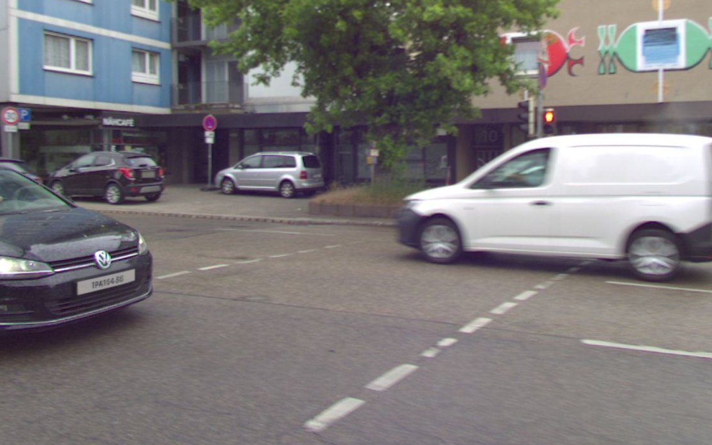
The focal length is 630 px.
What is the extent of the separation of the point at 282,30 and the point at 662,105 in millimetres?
11702

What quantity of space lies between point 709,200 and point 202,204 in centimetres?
1749

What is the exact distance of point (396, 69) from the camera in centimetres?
1660

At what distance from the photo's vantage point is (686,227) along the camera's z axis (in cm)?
718

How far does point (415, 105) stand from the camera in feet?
54.4

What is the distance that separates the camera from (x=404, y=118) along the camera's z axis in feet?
54.6

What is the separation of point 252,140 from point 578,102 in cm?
1415

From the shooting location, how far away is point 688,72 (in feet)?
65.8

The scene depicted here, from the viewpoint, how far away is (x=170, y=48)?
1136 inches

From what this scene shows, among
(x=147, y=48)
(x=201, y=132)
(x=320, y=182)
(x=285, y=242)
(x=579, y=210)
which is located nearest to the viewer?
(x=579, y=210)

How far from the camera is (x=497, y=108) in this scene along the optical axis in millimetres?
23157

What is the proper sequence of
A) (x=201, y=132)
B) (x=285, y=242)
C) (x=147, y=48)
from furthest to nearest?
(x=201, y=132) > (x=147, y=48) > (x=285, y=242)

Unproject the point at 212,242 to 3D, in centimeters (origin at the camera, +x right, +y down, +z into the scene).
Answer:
(-253, 33, 1157)

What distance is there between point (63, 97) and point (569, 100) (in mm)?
18682

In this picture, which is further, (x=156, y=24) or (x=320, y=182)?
(x=156, y=24)

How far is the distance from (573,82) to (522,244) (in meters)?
15.6

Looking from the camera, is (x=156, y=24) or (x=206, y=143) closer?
(x=206, y=143)

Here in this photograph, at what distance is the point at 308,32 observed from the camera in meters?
15.1

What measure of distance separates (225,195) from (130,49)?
7835mm

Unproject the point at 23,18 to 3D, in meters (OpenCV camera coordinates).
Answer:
(-11.67, -6.99, 22.62)

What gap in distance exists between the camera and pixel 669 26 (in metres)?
20.2

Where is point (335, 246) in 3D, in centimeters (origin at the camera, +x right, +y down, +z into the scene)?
(-35, 39, 1093)

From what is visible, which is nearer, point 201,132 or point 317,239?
point 317,239
